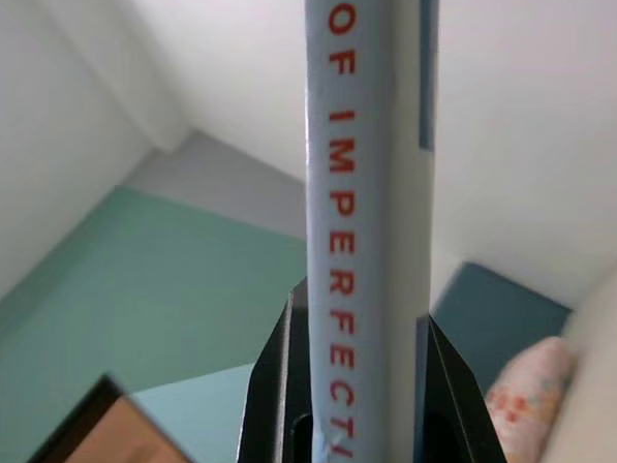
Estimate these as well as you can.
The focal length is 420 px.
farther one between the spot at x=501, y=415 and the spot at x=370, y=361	The spot at x=501, y=415.
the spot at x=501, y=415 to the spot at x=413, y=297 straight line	93 centimeters.
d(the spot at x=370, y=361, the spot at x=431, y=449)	2 centimeters.
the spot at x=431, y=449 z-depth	7 centimeters.
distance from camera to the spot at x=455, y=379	7 centimeters.
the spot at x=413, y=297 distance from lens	6 centimeters.
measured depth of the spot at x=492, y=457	6 centimeters.
